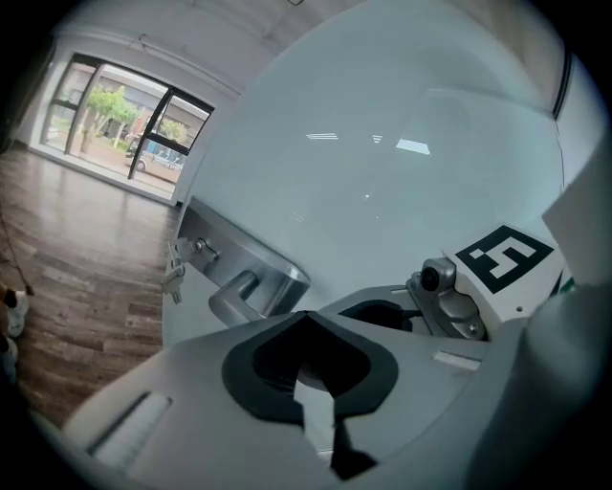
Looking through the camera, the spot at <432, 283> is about 0.090 meters away.
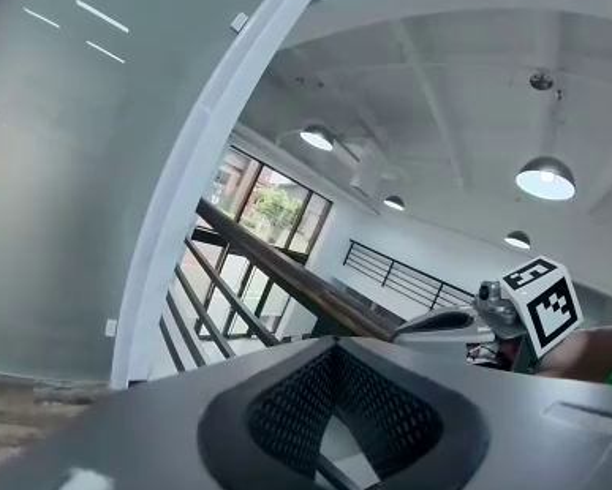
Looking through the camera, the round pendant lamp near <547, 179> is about 1.274 meters away.
